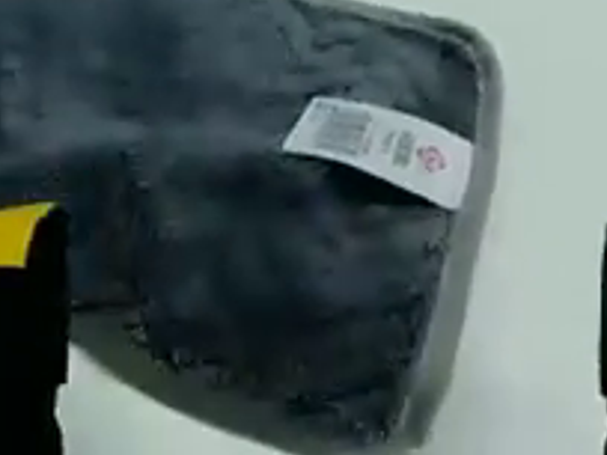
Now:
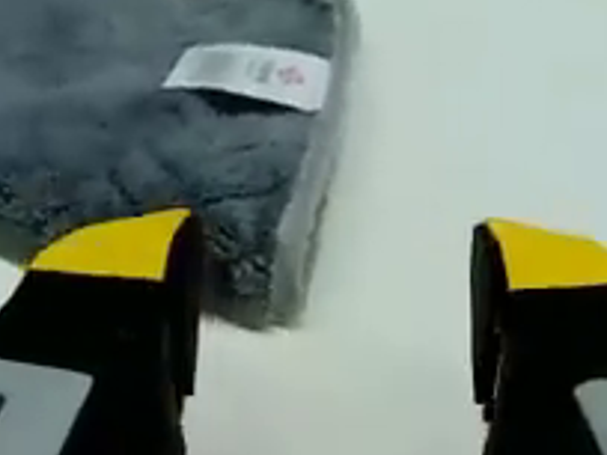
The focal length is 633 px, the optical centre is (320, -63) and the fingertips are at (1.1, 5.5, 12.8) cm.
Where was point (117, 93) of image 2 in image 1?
[222, 149]
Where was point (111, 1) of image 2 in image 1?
[215, 12]
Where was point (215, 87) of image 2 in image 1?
[344, 161]
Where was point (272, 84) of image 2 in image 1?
[411, 168]
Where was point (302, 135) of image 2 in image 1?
[440, 239]
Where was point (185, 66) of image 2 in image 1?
[309, 125]
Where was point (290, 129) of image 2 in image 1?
[427, 230]
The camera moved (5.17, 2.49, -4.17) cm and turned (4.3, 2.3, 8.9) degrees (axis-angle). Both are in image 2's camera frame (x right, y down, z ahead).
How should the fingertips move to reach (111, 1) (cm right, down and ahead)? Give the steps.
Same point in image 1: (215, 12)
Lens distortion: too large to triangulate
Depth by eye ≈ 26.7 cm
Right of the camera ≈ -9.2 cm
Down from the camera ≈ 2.8 cm
Offset = (right, down, depth) - fingertips = (-9.2, 2.8, 26.7) - (1.1, 5.5, 12.8) = (-10.3, -2.7, 13.9) cm
Would closing now pinch that exact spot? no
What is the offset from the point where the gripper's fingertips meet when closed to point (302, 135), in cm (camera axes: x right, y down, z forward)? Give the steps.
Same point in image 1: (440, 239)
Lens distortion: too large to triangulate
Depth by eye ≈ 18.6 cm
Right of the camera ≈ -0.6 cm
Down from the camera ≈ 6.0 cm
Offset = (right, down, depth) - fingertips = (-0.6, 6.0, 18.6) - (1.1, 5.5, 12.8) = (-1.7, 0.5, 5.8) cm
Would closing now pinch that exact spot? no
